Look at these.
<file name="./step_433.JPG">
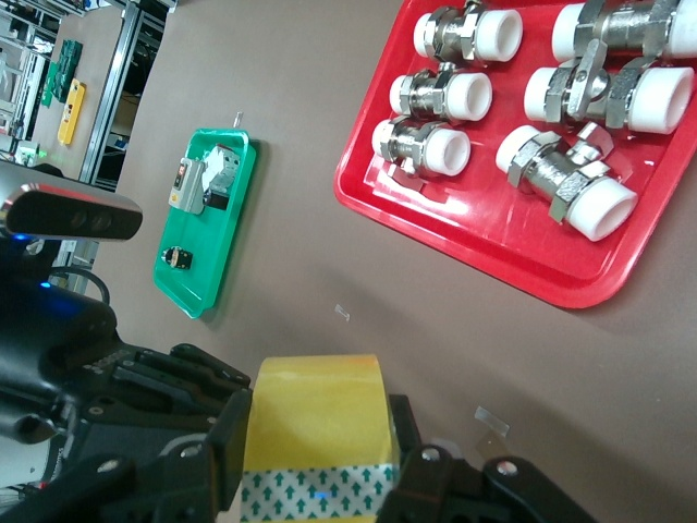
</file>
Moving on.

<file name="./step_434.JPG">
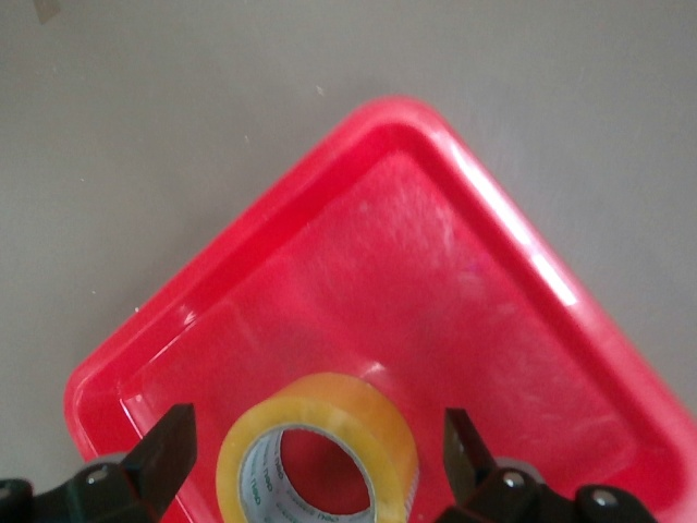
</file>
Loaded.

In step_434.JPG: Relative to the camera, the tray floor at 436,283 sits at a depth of 253 millimetres.
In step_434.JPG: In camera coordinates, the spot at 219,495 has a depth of 234 millimetres.
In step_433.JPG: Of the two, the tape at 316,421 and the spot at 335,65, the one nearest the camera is the tape at 316,421.
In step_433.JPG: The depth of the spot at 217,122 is 846 millimetres.
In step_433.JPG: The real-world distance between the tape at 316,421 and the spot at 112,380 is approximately 134 millimetres.
